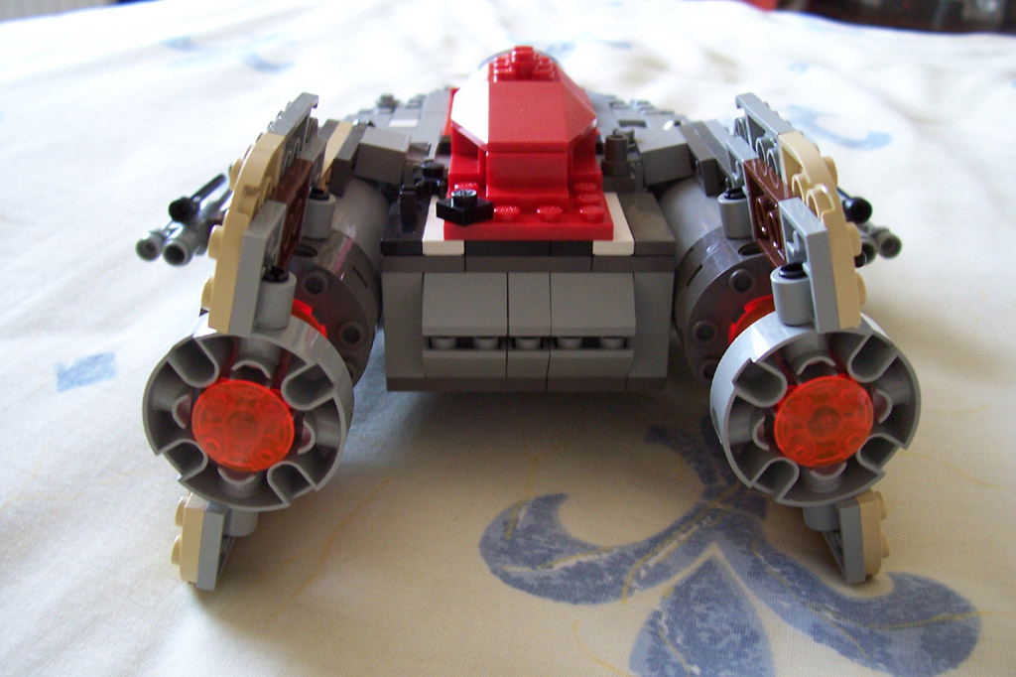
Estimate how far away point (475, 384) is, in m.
0.198
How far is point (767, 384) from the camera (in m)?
0.153
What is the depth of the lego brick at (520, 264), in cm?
18.9
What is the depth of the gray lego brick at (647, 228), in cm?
19.6
